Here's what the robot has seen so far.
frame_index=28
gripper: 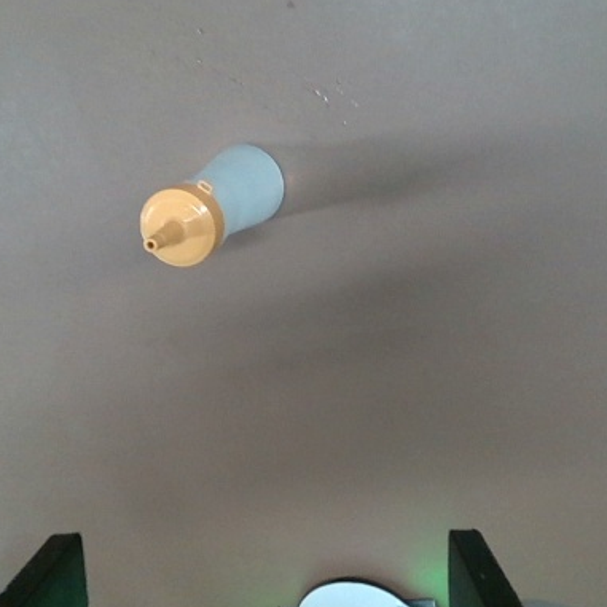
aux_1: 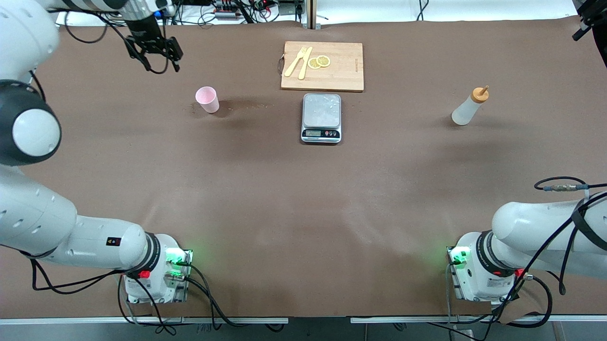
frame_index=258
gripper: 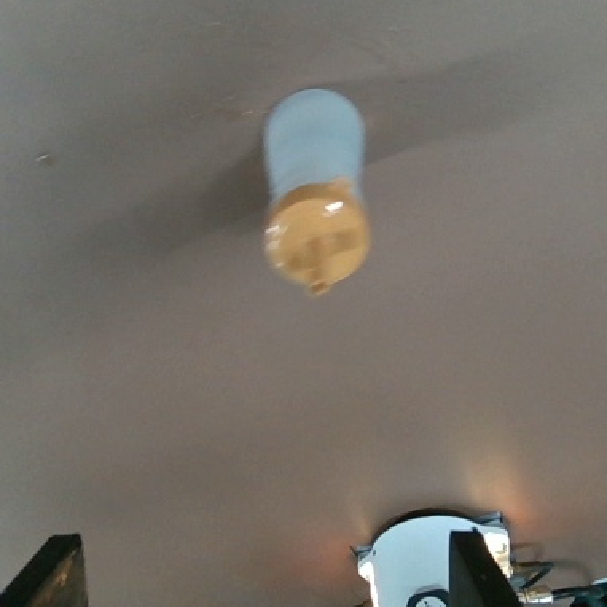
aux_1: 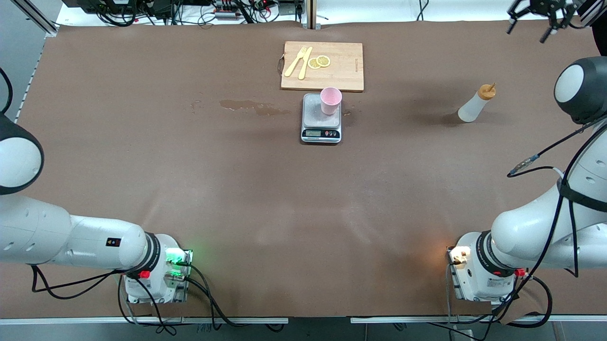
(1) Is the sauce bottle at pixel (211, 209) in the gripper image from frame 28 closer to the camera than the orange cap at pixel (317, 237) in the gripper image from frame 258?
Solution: Nope.
